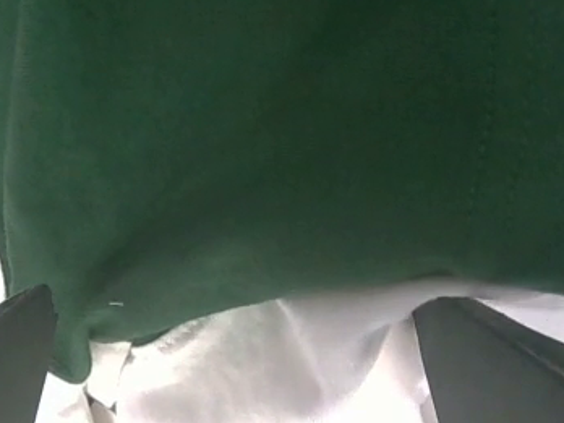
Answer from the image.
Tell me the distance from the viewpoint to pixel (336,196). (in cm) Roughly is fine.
~13 cm
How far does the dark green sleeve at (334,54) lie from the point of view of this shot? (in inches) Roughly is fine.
~5 in
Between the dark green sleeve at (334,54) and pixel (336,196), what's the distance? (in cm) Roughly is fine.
~3 cm
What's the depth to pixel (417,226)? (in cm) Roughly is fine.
~13 cm
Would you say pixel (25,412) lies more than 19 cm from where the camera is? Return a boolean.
False
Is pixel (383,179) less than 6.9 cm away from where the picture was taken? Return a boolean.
False
